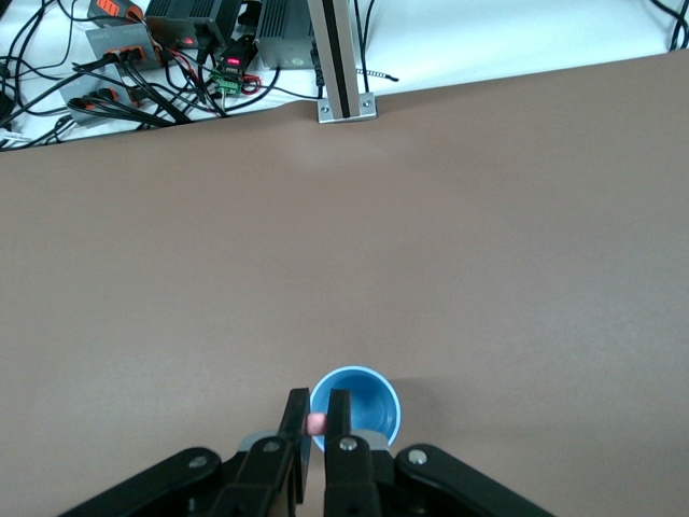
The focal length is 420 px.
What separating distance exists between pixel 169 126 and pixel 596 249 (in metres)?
0.594

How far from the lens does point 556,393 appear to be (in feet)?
1.427

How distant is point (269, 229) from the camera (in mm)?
533

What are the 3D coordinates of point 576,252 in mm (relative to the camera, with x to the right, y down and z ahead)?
(267, -9, 482)

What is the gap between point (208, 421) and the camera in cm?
46.1

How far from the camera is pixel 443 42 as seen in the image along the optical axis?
607mm

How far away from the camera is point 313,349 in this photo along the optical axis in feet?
1.563

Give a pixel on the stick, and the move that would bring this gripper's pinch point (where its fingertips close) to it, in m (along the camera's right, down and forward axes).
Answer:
(317,423), offset (0.000, -0.003, -0.019)

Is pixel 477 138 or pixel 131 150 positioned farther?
pixel 131 150

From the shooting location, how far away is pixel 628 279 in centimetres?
46.6

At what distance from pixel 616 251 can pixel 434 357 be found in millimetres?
245

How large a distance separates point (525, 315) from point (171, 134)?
1.749 feet

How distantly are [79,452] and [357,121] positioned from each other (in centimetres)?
52.8

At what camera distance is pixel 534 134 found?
21.18 inches

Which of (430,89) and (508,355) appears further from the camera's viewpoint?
(430,89)

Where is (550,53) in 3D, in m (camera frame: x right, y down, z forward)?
(0.286, -0.291, 0.580)

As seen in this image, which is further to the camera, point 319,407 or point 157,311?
point 157,311

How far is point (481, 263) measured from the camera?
19.28 inches
